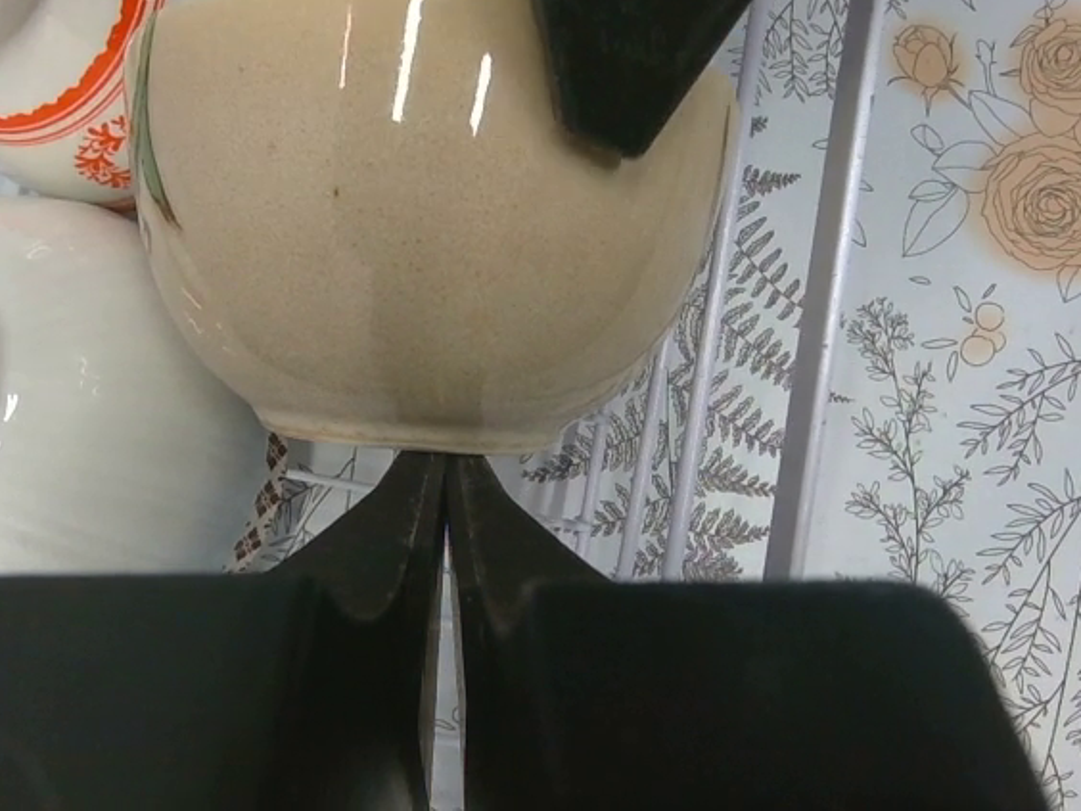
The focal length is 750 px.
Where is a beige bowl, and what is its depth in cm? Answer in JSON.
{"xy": [432, 236], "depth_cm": 10.2}
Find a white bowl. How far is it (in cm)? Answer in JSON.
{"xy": [29, 390], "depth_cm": 14.5}
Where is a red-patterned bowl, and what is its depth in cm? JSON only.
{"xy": [106, 6], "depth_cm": 14.4}
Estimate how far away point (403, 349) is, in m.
0.11
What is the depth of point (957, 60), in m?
0.22
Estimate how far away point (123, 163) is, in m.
0.16
